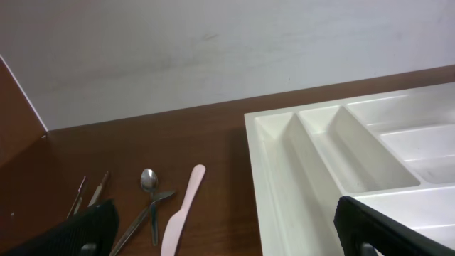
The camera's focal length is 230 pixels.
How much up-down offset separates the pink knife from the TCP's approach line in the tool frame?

down 176 mm

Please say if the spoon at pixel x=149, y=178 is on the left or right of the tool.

left

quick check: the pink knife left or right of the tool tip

left

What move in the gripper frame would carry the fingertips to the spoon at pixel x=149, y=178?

left 126 mm / down 162 mm / forward 225 mm

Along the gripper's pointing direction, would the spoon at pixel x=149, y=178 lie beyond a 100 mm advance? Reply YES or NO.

YES

